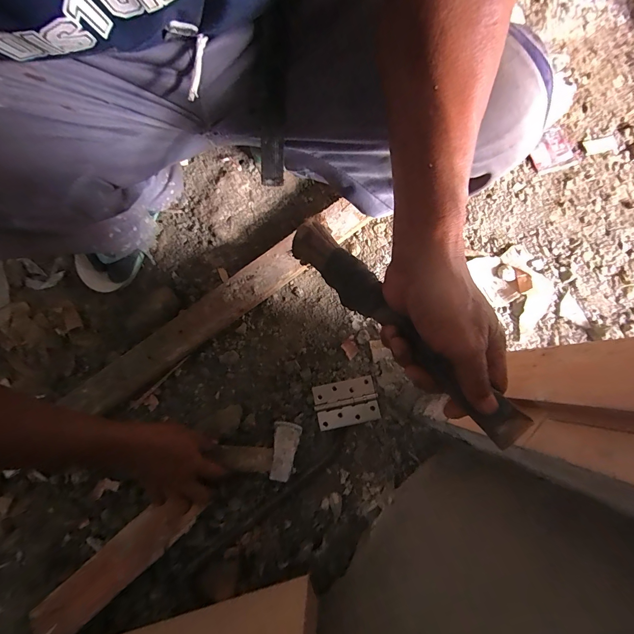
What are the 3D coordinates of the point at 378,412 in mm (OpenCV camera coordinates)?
(98, 153, 513)

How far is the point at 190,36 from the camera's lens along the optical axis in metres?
0.27

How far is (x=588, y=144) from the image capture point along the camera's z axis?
67.5 centimetres

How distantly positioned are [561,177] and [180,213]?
755mm

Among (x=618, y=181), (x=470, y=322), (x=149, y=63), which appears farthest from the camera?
(x=618, y=181)

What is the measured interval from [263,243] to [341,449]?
0.38 metres

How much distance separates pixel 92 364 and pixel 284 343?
1.070 feet

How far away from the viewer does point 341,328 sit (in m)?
0.55

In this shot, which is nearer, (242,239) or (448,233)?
(448,233)

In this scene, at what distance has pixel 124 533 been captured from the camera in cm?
47.2

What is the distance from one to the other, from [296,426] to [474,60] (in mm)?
480

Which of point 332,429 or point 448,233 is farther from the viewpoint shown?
point 332,429

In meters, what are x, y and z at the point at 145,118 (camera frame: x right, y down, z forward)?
(-0.167, -0.194, 0.314)

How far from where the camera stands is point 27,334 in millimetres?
552

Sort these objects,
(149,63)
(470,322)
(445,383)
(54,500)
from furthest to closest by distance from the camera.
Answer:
(54,500)
(149,63)
(445,383)
(470,322)

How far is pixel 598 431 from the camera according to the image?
0.631ft

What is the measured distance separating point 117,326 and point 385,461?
507 millimetres

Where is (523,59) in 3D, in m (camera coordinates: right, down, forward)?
(0.162, -0.202, 0.252)

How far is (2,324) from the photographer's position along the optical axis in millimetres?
549

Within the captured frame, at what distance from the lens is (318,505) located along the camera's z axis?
0.50 meters

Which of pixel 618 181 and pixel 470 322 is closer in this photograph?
pixel 470 322

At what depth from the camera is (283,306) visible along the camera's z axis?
0.56 meters

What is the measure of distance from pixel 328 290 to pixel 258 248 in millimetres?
146
